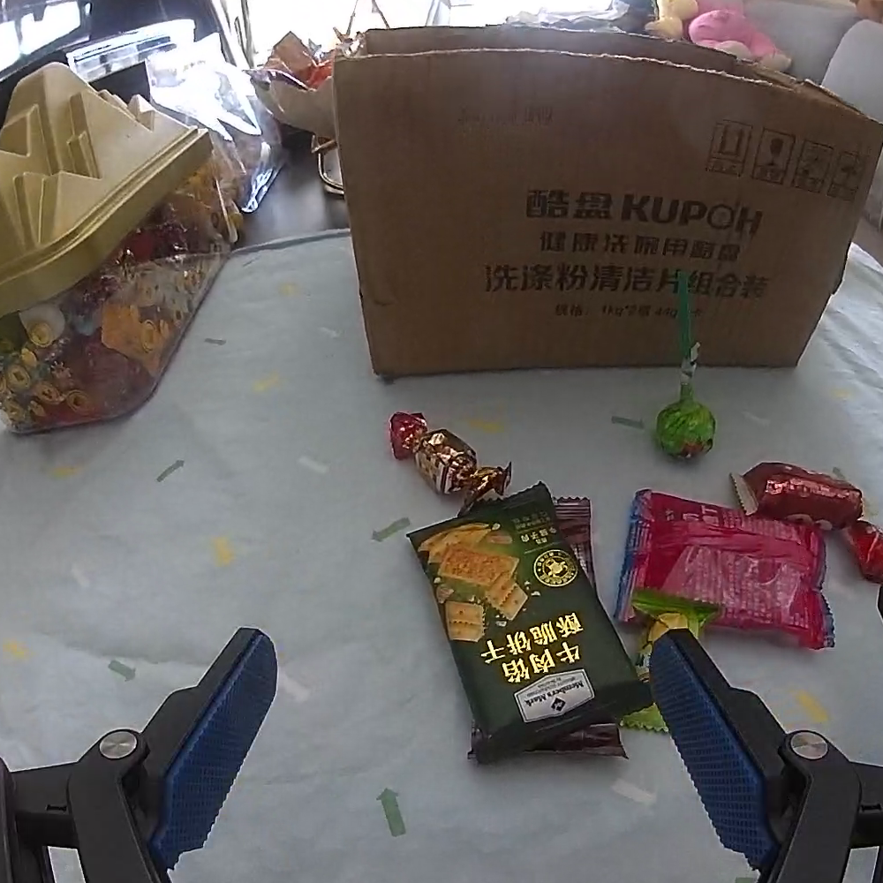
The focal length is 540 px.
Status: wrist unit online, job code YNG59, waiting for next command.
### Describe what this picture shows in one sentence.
A gripper with two blue-padded fingers is over a pale tablecloth with wrapped snacks and sweets, a cardboard box and a clear tub with a gold-coloured lid.

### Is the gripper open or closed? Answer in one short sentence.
The gripper is open.

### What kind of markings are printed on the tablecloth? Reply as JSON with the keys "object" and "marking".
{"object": "tablecloth", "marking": "small scattered arrows and dashes"}

### Is the breadth of the dark green cracker pack at column 527, row 614 smaller than 10 cm? (Y/N)
Y

### What distance is there between the pink pack at column 726, row 569 and the green lollipop at column 686, row 428 in cm? No need to be exact. Answer in a sentence.
The Euclidean distance from the pink pack at column 726, row 569 to the green lollipop at column 686, row 428 measures 6 cm.

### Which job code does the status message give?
Job code YNG59

### Looking at this photo, what's the depth of the pink pack at column 726, row 569 in cm? No need to be exact. Answer in a sentence.
In camera coordinates, the pink pack at column 726, row 569 has a depth of 17 cm.

